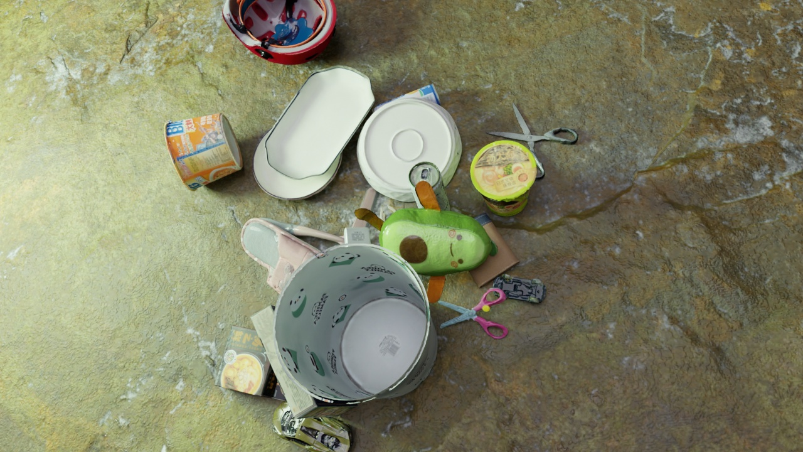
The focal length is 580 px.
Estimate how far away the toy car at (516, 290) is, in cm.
100.7
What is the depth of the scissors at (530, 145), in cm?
111.1
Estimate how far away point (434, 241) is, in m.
0.948
